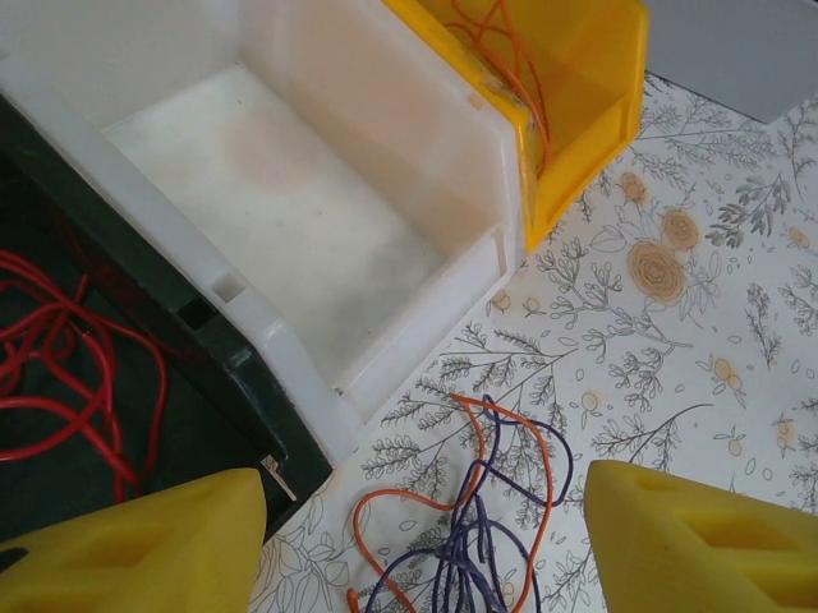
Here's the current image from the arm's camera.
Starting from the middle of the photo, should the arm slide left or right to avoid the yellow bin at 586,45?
left
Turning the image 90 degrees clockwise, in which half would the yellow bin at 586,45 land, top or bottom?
bottom
